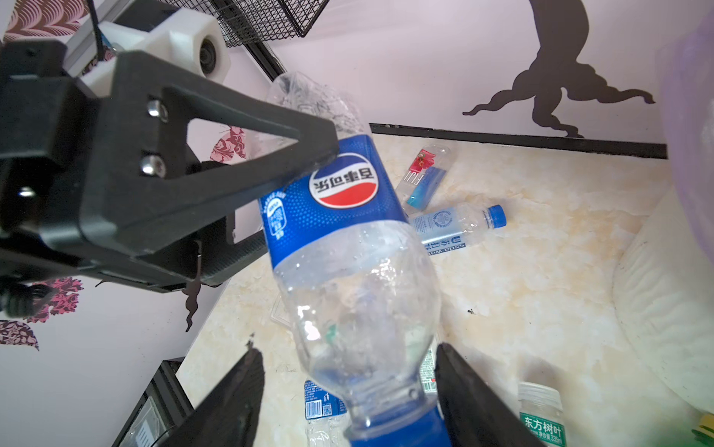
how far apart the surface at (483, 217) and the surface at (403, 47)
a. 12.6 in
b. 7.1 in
a
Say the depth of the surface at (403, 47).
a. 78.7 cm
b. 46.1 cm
b
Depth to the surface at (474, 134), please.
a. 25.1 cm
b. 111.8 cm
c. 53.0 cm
c
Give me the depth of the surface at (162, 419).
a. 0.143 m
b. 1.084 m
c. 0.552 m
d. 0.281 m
c
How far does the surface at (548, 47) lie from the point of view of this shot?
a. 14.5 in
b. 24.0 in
a
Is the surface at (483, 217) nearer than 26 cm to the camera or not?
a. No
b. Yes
a
